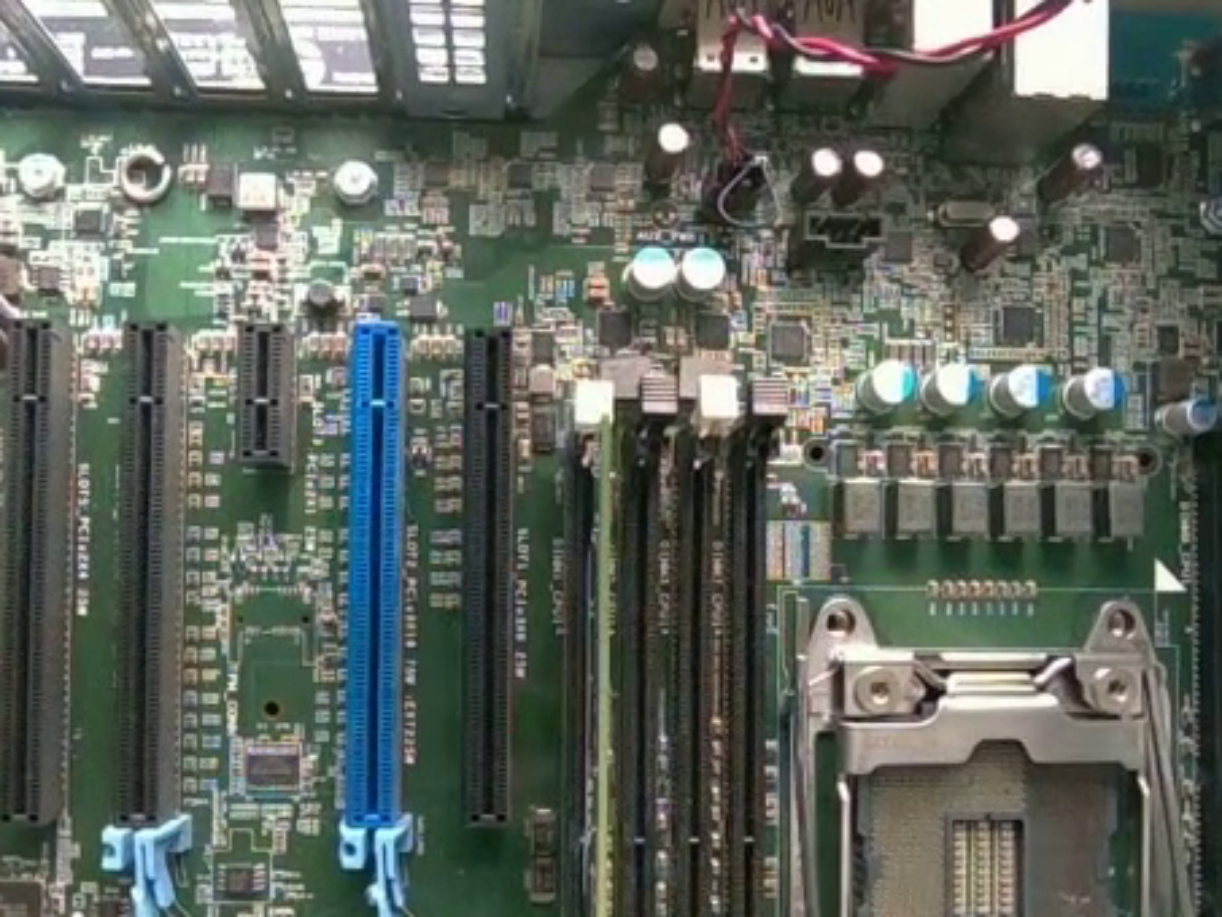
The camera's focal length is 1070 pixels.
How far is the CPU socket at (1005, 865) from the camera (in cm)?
21.2
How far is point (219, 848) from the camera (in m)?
0.197
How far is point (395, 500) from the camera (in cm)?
19.4
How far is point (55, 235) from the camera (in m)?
0.199
